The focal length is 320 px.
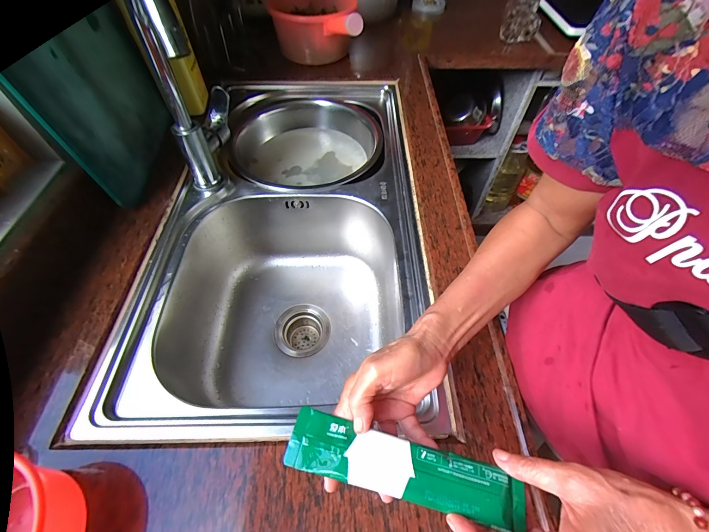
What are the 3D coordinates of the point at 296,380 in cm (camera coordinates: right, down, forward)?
(-10.6, 20.6, 58.2)

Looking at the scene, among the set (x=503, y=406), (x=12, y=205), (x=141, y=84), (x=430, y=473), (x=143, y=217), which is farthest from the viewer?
(x=141, y=84)

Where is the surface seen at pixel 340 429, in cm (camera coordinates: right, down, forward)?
(-1.2, 13.4, 26.5)

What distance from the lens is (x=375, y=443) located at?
25.6 centimetres

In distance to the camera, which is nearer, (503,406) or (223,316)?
(503,406)

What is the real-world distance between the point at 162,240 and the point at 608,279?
55.5 centimetres

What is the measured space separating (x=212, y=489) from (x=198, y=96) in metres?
0.67

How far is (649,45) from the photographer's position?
0.16 m

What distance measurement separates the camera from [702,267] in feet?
0.52

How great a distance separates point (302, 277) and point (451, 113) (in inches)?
37.07

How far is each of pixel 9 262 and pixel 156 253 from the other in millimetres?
153

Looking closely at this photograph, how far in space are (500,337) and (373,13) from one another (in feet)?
3.29

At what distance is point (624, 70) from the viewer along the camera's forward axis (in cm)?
17.3

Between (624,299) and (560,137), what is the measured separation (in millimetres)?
120

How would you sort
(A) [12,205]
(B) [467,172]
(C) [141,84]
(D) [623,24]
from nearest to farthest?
(D) [623,24] < (A) [12,205] < (C) [141,84] < (B) [467,172]

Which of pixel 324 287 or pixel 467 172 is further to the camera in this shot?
pixel 467 172

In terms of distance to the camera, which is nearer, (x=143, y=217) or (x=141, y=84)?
(x=143, y=217)

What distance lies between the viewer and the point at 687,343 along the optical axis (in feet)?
0.62

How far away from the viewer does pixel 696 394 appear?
200mm

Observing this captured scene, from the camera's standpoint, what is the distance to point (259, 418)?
0.37 meters

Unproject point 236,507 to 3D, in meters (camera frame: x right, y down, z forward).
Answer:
(-0.112, 0.230, 0.306)

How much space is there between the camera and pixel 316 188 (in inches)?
23.72

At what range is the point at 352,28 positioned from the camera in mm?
685
